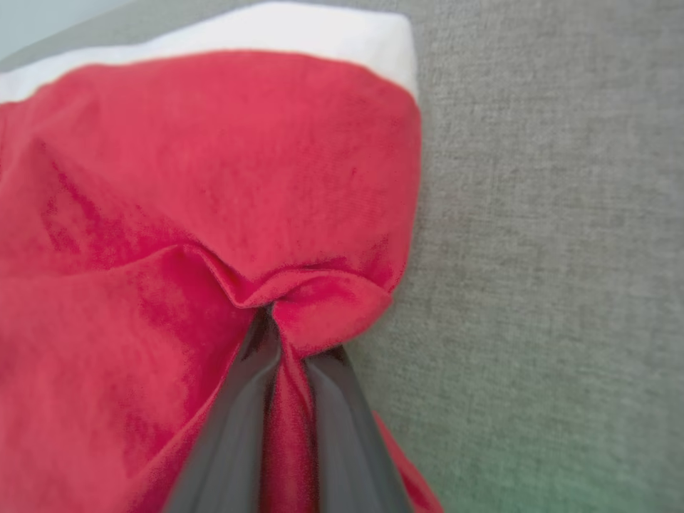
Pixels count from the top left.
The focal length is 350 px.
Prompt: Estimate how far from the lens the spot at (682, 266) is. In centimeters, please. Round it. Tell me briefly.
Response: Roughly 9cm from the viewpoint.

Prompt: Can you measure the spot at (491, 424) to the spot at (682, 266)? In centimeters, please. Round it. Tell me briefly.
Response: About 6cm.

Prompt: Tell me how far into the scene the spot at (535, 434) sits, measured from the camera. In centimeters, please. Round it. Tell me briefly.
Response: That's 9cm.

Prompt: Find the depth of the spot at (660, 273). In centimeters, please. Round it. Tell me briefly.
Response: The spot at (660, 273) sits about 9cm away.

